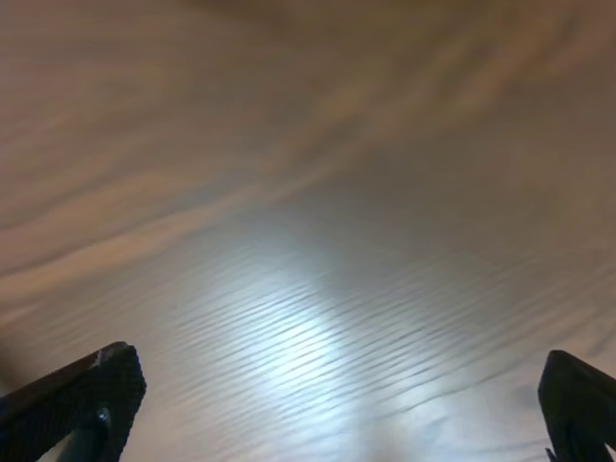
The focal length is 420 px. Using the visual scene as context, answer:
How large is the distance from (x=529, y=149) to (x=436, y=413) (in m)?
0.18

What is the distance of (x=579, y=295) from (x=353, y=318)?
0.458 ft

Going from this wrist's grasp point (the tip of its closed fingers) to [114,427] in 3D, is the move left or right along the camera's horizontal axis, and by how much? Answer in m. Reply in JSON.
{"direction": "left", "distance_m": 0.046}

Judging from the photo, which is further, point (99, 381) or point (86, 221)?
point (86, 221)

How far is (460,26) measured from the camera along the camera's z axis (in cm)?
19.9

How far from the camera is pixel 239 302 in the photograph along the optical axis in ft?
0.81

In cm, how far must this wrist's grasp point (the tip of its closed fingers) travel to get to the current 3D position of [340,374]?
17.6

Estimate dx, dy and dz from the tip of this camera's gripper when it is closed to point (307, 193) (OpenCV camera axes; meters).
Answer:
(-0.006, -0.055, 0.131)

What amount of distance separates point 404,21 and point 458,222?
10.9cm

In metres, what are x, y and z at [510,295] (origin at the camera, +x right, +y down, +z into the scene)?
(0.122, 0.039, 0.243)

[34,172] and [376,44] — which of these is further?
[34,172]

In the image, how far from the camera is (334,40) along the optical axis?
7.98 inches

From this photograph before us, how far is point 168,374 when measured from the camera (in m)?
0.26

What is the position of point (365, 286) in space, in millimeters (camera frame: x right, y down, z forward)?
(34, 33, 242)

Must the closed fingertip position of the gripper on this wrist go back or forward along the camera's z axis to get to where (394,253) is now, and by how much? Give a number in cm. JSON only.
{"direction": "forward", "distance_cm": 14.1}

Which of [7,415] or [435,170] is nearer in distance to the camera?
[7,415]

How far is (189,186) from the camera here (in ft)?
0.74

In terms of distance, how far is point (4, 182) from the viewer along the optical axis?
0.744 ft

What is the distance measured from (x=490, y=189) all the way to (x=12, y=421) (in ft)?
0.73

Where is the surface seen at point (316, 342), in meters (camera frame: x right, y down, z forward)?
(0.006, 0.068, 0.254)

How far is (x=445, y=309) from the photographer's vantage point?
0.810ft

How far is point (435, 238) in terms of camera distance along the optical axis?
23.3 cm

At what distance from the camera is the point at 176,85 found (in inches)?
8.29

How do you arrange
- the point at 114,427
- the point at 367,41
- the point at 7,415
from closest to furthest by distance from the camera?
the point at 7,415 < the point at 114,427 < the point at 367,41

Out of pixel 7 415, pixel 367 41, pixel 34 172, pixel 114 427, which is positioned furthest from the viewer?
pixel 34 172

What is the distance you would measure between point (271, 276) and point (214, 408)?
0.10 m

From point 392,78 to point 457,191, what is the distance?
7.0cm
